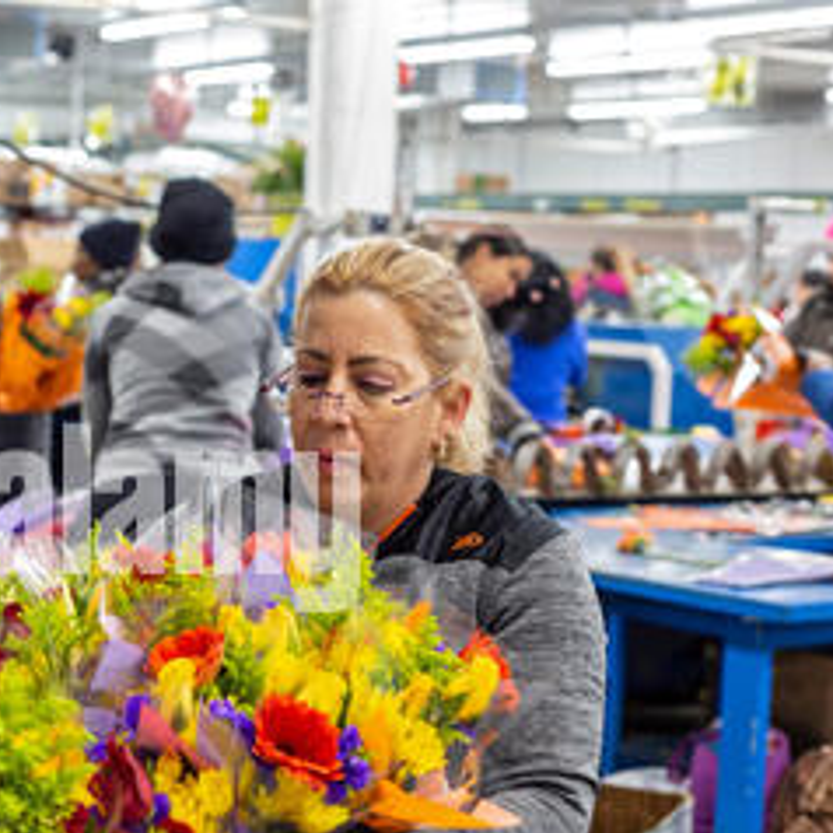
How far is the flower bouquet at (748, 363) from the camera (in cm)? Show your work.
Endpoints: (684, 362), (799, 362)
Physical span ≈ 27.9 cm
Span in pixels = 799 − 684 = 115 px
Focal length ≈ 1890 px
Depth = focal length × physical span ÷ span in pixels = 1890 × 27.9 ÷ 115 = 458.5 cm
